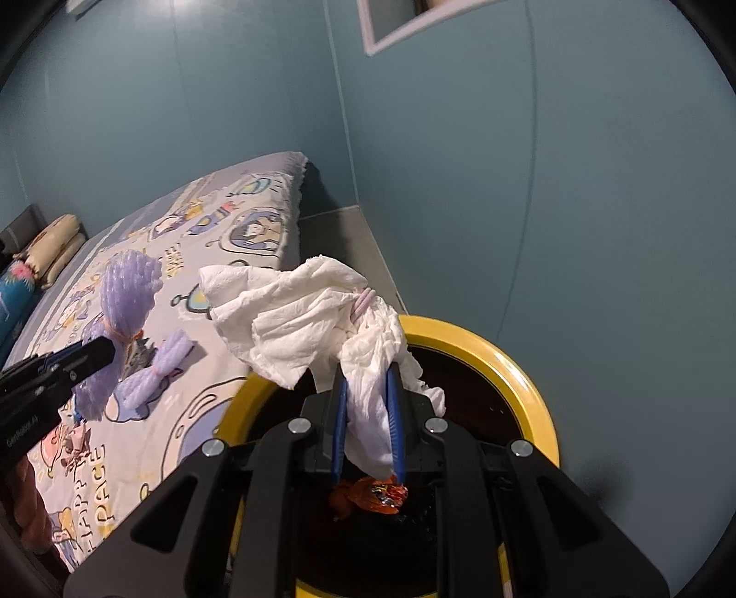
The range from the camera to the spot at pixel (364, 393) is 10.2 centimetres.
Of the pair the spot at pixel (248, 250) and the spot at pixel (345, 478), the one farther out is the spot at pixel (248, 250).
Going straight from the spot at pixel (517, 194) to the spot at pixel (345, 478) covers 41.0 centimetres.
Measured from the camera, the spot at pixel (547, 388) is 27.5 centimetres away.
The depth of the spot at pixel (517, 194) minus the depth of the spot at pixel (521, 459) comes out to 20.3 centimetres.
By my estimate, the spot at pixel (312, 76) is 117.1 centimetres from the camera.
